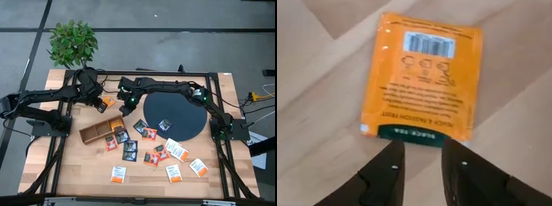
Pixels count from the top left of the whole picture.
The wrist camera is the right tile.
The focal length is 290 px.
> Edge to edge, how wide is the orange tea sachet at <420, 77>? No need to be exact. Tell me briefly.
The width of the orange tea sachet at <420, 77> is 6 cm.
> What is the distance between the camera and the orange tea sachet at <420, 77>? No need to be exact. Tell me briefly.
The orange tea sachet at <420, 77> lies at roughly 17 cm from the camera.
